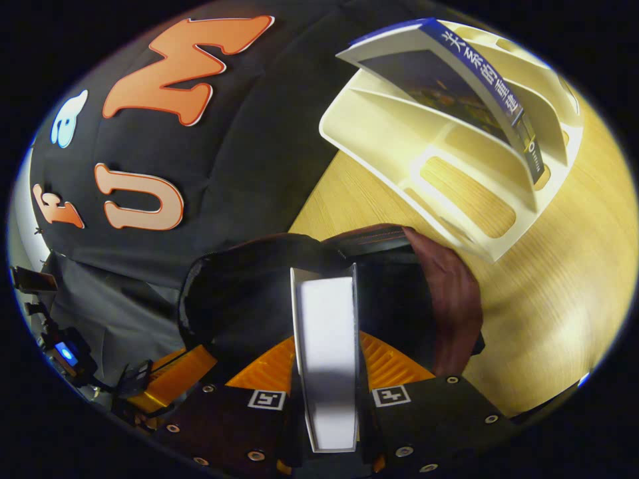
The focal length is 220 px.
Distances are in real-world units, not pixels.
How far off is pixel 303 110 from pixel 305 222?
0.394 metres

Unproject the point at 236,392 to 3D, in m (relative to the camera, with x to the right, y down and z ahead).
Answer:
(-0.034, 0.071, 0.061)

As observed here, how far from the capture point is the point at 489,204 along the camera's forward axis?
8.38 inches

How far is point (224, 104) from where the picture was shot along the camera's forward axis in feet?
1.127

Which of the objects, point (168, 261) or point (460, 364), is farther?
point (168, 261)

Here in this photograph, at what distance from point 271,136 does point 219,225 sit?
0.361 meters

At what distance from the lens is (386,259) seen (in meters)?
0.299

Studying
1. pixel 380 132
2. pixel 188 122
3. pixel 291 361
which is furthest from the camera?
pixel 188 122

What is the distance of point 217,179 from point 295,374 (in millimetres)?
557

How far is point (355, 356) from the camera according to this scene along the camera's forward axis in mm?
101

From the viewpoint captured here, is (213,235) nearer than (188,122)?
No

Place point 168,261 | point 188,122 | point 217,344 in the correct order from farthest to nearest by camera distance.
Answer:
1. point 168,261
2. point 188,122
3. point 217,344

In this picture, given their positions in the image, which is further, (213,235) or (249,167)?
(213,235)

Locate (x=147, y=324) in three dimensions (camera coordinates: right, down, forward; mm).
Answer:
(-670, 371, 561)

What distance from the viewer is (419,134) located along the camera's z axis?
282 millimetres

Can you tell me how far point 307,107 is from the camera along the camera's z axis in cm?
42.8

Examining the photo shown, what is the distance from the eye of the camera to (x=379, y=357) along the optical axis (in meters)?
0.101

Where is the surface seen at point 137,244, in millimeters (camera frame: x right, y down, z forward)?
(-672, 15, 575)

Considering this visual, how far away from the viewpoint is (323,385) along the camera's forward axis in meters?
0.096

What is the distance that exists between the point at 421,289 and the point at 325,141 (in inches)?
19.58

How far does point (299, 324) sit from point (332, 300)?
2.6 cm

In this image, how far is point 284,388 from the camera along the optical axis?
0.074 meters

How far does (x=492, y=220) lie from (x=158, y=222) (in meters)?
0.803
